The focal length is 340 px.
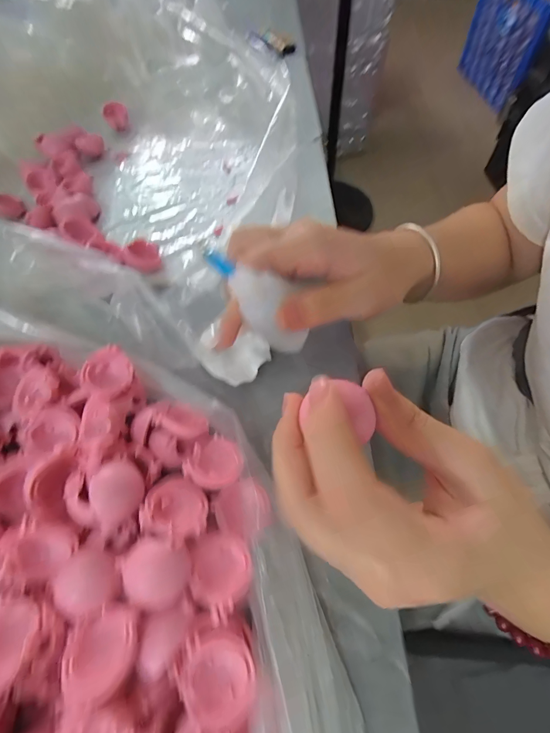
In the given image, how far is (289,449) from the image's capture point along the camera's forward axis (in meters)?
0.133

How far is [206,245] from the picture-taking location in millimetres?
300

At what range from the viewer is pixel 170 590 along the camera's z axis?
0.486 feet

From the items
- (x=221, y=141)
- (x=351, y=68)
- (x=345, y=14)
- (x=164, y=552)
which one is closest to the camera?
(x=164, y=552)

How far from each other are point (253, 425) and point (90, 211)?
0.263m

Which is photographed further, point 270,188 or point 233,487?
point 270,188

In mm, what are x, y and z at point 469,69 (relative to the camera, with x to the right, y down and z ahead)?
(1188, -1816, 2071)

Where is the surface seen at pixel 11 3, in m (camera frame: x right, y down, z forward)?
(-0.251, -0.346, 0.323)

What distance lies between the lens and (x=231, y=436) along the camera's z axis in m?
0.200

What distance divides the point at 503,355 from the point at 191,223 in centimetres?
33.4

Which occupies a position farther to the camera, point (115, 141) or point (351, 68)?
point (351, 68)

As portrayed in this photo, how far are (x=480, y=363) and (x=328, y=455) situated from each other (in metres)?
0.322

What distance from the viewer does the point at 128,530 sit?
0.166 meters

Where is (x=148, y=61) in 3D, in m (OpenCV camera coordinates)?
(-0.171, -0.410, 0.455)

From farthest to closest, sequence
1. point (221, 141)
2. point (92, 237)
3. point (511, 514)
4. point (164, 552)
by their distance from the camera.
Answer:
point (221, 141)
point (92, 237)
point (164, 552)
point (511, 514)

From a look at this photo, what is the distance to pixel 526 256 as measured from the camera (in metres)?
0.316

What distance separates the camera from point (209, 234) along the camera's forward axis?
1.008 ft

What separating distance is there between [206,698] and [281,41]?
704 mm

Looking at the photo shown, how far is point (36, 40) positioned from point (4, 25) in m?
0.034

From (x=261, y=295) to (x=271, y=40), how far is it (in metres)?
0.549

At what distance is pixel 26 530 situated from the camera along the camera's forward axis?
14.9cm

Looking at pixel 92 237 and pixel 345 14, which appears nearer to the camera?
pixel 92 237

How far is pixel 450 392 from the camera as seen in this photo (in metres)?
0.362
